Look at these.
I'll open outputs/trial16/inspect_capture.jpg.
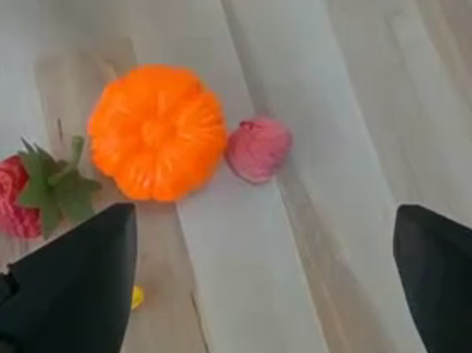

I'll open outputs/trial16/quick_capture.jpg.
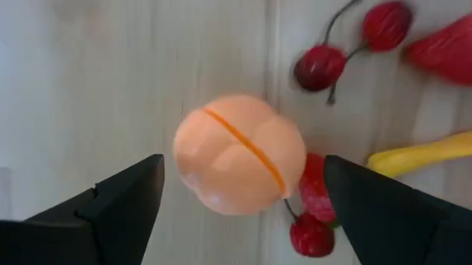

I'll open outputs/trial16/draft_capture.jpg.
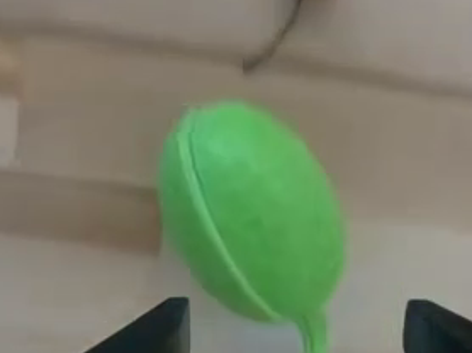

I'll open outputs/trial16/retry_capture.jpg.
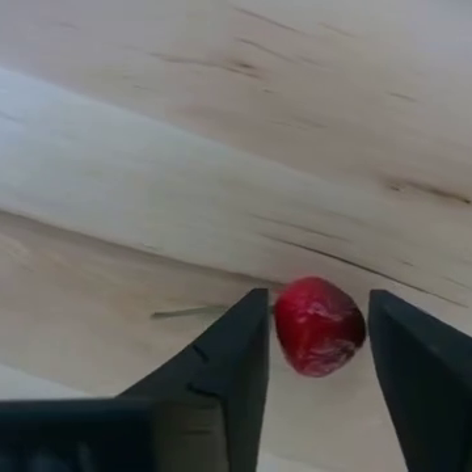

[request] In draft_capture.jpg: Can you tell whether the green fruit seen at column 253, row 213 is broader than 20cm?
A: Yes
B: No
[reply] B
